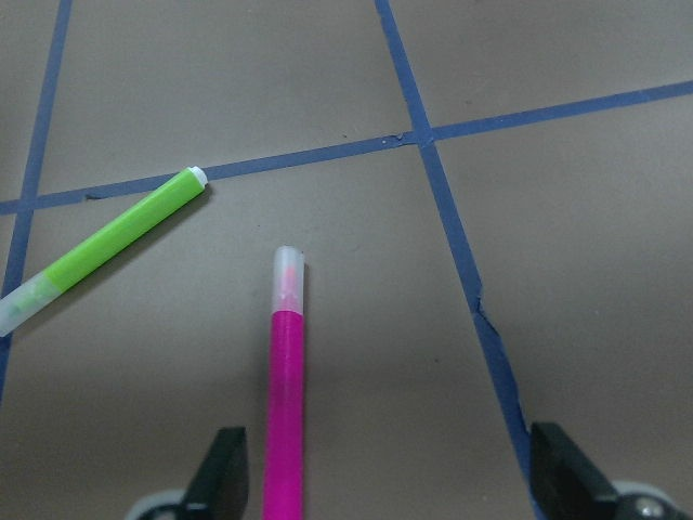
Operator: is the point at (560, 210) more distant from the lens than the point at (200, 99)
Robot: No.
Operator: From the camera's point of view, is the point at (1, 130) or the point at (491, 377) farther away?
Robot: Out of the point at (491, 377) and the point at (1, 130), the one further from the camera is the point at (1, 130).
Operator: how far away is the point at (478, 406) from the camera in this shot
Robot: In this image, the depth of the point at (478, 406) is roughly 222 mm.
Operator: depth from camera for the point at (484, 289)
Robot: Looking through the camera, the point at (484, 289) is about 250 mm away.
Operator: Please tell me the depth of the point at (560, 259) as seen from the camera.
Robot: The point at (560, 259) appears at a camera distance of 254 mm.
